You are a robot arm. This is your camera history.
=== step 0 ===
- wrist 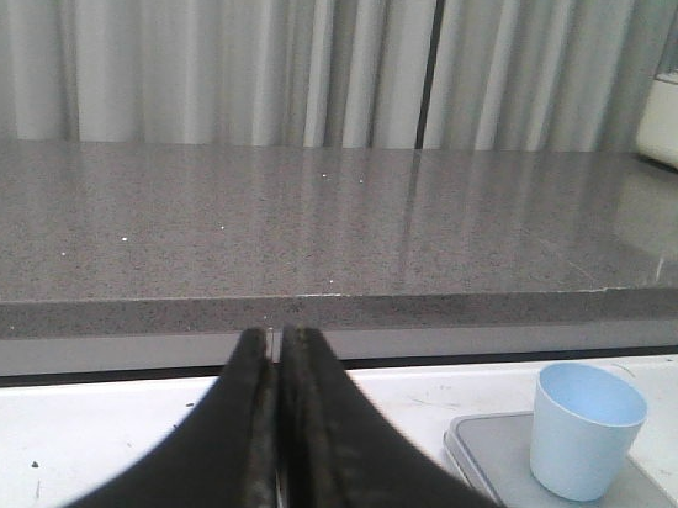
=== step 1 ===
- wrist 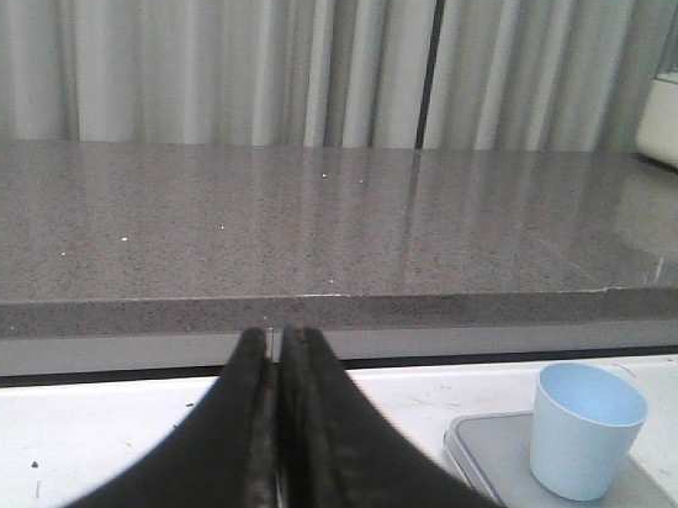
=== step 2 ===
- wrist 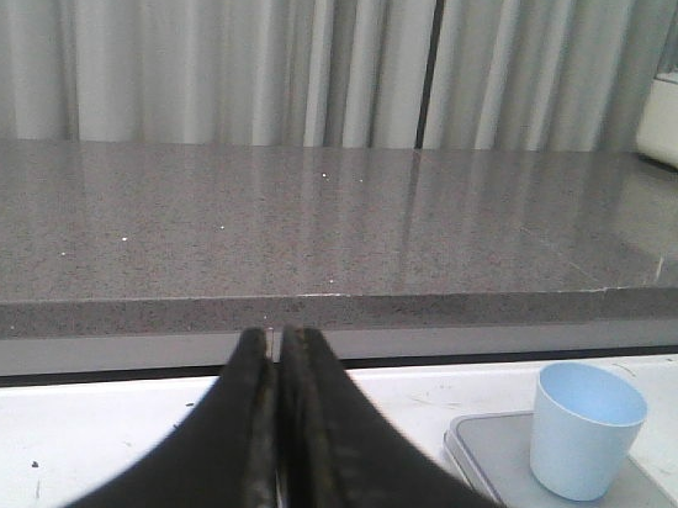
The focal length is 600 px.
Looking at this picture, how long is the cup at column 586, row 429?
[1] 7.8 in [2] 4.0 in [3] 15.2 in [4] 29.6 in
2
